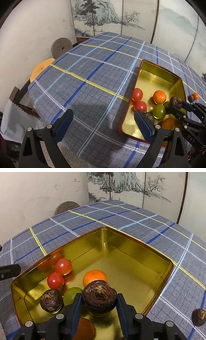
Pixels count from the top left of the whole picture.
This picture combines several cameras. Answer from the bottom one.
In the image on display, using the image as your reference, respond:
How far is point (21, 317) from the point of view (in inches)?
3.72

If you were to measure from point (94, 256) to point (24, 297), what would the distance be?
0.18 m

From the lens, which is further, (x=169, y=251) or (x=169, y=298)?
(x=169, y=251)

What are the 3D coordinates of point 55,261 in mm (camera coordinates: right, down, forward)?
(-92, 8, 191)

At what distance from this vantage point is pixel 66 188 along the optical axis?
1.36 metres

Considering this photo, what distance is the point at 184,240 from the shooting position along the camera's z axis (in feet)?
1.00

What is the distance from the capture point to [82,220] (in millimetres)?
400

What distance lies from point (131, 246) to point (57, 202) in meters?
1.61

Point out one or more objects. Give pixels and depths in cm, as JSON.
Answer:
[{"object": "dark chestnut", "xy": [99, 296], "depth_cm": 9.6}, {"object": "gold tray", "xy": [136, 241], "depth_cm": 20.5}]

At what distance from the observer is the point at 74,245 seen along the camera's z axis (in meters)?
0.21

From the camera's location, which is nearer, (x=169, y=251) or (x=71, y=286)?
(x=71, y=286)

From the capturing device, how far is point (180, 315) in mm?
129

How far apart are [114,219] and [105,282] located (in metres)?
0.34

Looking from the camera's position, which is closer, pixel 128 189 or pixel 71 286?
pixel 71 286

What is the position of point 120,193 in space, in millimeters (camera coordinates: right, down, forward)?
(218, -782, 1149)

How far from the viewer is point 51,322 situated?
5.9cm

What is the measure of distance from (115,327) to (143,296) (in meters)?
0.07

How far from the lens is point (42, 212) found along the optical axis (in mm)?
1317
